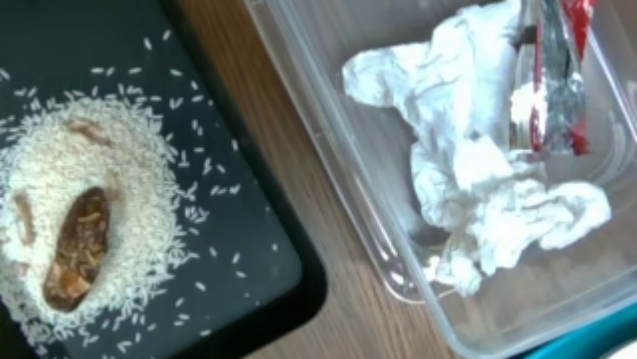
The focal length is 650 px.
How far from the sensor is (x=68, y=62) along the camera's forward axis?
0.360m

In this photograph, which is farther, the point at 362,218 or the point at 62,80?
the point at 362,218

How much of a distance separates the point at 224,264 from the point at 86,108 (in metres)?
0.121

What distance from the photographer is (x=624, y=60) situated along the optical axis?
1.310 ft

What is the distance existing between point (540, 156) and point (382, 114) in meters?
0.089

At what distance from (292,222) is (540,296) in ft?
0.516

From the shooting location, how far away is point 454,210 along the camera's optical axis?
0.365m

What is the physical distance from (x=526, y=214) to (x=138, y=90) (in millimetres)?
221

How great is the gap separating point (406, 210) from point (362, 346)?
0.286 ft

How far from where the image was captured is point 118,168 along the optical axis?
36.6 centimetres

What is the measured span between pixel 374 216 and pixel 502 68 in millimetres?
110

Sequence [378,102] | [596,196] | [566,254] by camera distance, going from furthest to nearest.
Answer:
1. [566,254]
2. [378,102]
3. [596,196]

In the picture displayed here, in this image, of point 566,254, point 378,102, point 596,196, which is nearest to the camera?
point 596,196

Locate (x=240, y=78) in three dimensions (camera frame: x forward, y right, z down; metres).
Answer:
(0.377, -0.046, -0.059)

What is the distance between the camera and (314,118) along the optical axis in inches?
15.09

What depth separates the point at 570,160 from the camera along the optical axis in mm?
402

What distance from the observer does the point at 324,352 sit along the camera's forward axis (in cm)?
39.7

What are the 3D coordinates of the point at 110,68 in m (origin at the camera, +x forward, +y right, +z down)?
(0.364, -0.120, -0.064)

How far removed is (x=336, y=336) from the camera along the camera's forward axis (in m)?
0.397

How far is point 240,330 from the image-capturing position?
387mm

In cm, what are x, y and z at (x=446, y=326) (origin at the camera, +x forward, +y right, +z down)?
(30.1, 5.7, 6.6)

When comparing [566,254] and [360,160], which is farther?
[566,254]

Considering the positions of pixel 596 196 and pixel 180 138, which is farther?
pixel 180 138
